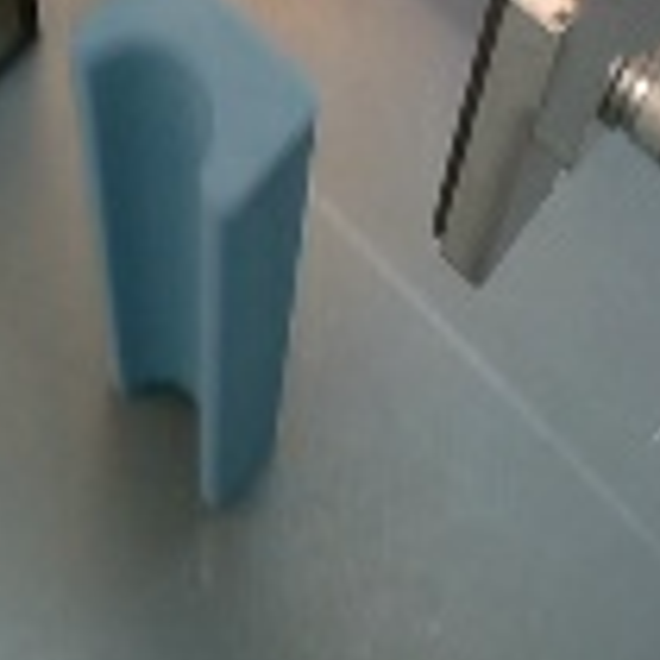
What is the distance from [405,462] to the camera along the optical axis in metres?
0.246

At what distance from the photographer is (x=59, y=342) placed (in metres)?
0.245

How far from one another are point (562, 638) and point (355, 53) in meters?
0.131

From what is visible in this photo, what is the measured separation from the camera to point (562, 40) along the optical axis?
10.6 cm

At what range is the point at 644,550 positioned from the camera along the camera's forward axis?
246 millimetres

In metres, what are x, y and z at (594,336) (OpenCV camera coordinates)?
(0.067, 0.000, 0.265)

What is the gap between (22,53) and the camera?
274mm

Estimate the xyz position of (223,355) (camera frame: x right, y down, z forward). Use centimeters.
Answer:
(-2.0, 0.3, 18.2)

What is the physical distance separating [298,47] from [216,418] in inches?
4.54

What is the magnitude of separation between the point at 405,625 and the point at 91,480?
0.251 feet

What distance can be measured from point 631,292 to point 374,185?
2.76 inches

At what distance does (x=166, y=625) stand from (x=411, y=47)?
0.144m

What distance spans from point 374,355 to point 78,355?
75 millimetres

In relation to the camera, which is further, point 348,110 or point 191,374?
point 348,110

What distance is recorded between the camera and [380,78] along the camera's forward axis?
0.286 metres

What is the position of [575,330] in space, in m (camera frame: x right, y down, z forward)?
(0.062, -0.001, 0.264)

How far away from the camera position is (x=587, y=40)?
0.348 ft

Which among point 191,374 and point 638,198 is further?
point 638,198

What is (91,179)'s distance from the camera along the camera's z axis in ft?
0.587

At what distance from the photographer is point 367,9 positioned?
29.5cm
